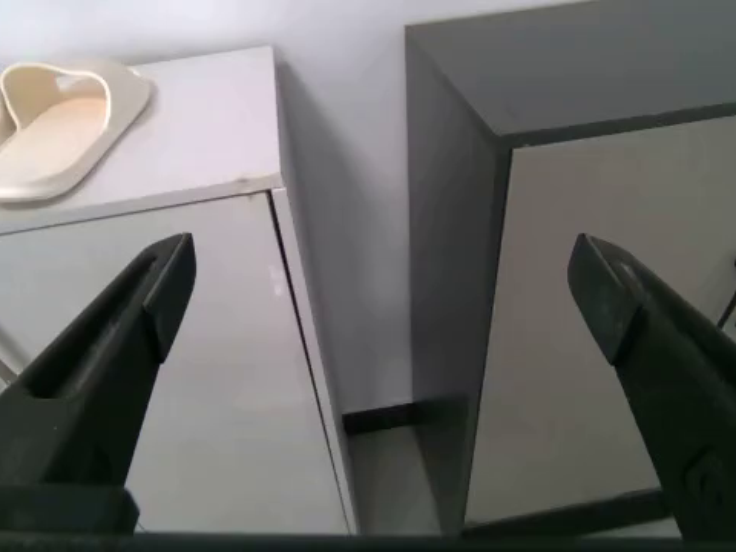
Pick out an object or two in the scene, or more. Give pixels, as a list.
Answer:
- dark cabinet (600, 62)

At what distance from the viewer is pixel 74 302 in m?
0.376

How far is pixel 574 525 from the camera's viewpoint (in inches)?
30.59

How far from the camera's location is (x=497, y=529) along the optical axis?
2.472 ft

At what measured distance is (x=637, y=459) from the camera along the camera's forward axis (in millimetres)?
708

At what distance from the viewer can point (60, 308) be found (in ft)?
1.228

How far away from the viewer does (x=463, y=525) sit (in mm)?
741
